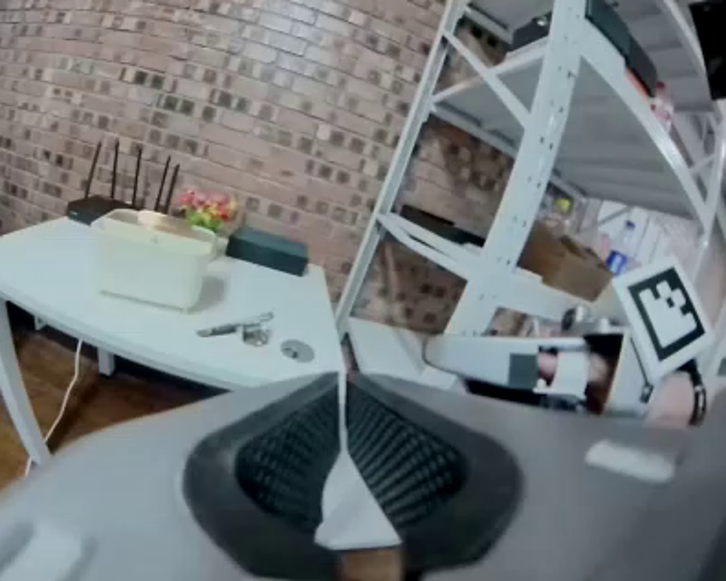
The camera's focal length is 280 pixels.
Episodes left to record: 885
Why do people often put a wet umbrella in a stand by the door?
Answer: So that it can drip dry without getting the floor wet throughout the home.
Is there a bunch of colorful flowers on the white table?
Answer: Yes, there is.
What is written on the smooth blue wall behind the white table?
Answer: The wall isn't smooth and blue; it has a brownish brick pattern, with no writing to be seen.
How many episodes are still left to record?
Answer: 885 episodes
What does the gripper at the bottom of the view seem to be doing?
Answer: Holding a flat white object
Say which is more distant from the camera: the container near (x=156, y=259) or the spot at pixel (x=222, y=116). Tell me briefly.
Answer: The spot at pixel (x=222, y=116), by depth.
